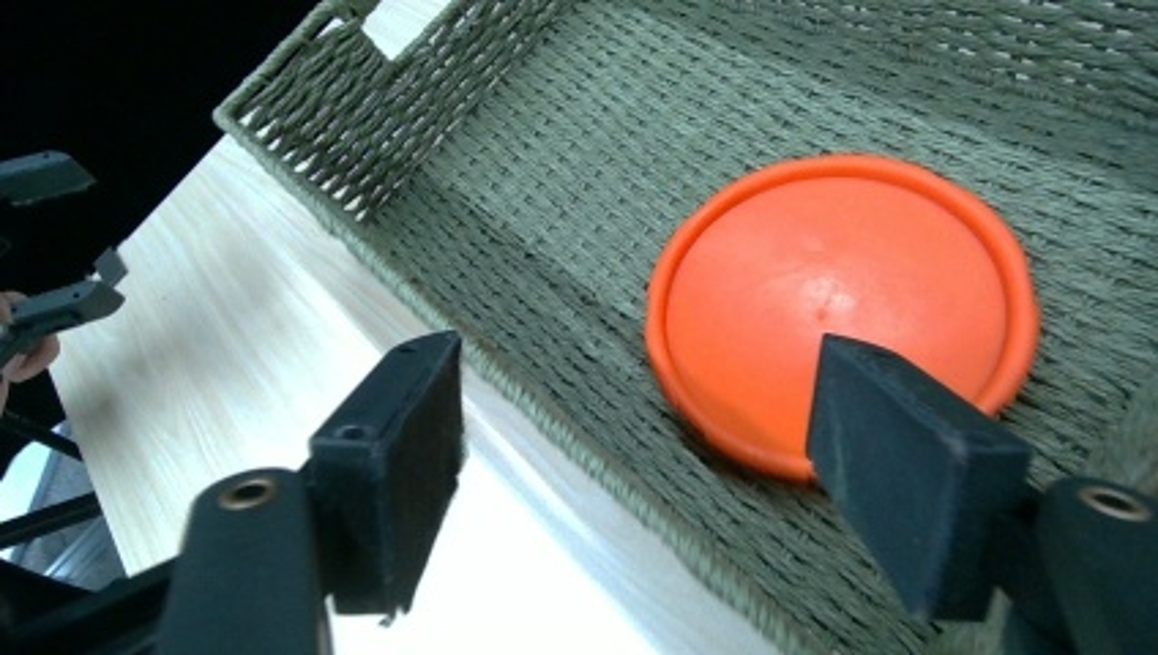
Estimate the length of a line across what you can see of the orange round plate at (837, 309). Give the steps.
Physical size: about 14.7 cm
Edge pixels: (657, 371), (1016, 241)
Apparent size = sqrt((1016 - 657)^2 + (371 - 241)^2) = 382 px
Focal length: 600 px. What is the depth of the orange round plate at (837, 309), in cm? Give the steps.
Distance from the camera = focal length * physical size / apparent size = 600 * 14.7 / 382 = 23.1 cm
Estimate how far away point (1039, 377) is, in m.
0.226
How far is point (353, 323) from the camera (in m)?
0.376
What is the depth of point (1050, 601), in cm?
6.0
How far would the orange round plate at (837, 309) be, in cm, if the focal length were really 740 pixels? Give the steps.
Distance from the camera = focal length * physical size / apparent size = 740 * 14.7 / 382 = 28.5 cm
